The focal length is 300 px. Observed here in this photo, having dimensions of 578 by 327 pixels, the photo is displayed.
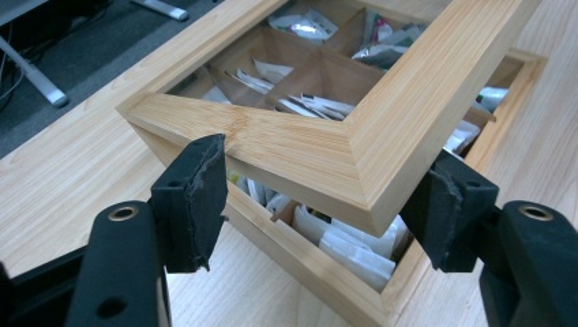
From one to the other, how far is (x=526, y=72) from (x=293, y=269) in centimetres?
21.4

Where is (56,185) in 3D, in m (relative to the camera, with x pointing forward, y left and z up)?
(0.297, 0.235, -0.022)

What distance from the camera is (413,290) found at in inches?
5.62

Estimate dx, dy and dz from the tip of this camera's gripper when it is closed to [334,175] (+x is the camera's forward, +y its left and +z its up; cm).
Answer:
(-2.9, -0.3, -0.1)

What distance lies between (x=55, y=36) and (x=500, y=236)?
2348 millimetres

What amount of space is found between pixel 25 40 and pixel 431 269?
7.523ft

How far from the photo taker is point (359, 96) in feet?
0.834

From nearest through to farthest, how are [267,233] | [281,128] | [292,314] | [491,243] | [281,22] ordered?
[491,243]
[281,128]
[267,233]
[292,314]
[281,22]

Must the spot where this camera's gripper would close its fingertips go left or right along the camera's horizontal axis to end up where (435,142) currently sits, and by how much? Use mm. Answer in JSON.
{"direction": "right", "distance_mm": 32}

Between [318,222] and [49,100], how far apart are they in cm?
171.1

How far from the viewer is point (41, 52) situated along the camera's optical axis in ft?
5.518

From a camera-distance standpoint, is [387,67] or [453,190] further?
[387,67]

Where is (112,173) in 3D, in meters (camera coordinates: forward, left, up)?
(0.297, 0.179, -0.010)

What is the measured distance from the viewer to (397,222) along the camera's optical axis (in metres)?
0.182

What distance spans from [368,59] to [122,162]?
25.9 cm

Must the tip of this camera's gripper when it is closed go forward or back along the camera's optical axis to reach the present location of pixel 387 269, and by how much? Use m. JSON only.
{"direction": "forward", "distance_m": 0.040}

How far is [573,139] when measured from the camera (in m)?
0.261

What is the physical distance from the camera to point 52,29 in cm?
173.3

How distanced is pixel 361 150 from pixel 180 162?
0.052 meters

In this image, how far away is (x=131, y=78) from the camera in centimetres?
38.1

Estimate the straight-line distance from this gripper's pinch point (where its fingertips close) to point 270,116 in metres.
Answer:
0.027

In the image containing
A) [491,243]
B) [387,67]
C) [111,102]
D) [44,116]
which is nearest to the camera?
[491,243]

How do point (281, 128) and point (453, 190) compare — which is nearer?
point (453, 190)

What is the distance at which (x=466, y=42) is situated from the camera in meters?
0.096

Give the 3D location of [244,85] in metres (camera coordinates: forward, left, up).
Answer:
(0.234, 0.035, 0.062)

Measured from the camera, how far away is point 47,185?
0.978 feet
